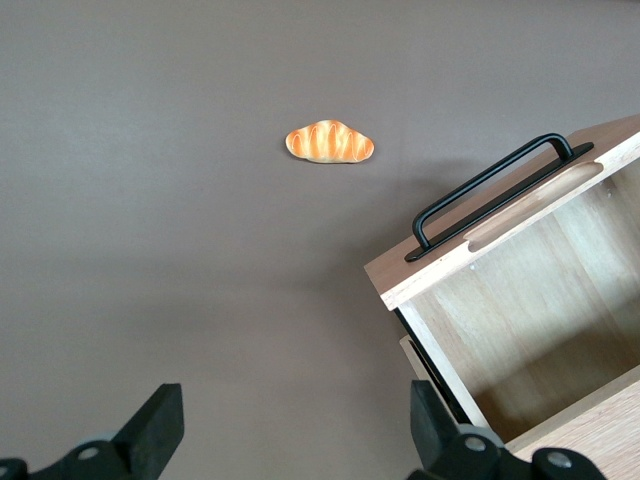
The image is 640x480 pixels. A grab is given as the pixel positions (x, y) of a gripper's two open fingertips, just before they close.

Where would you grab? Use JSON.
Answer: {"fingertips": [[323, 170], [326, 112]]}

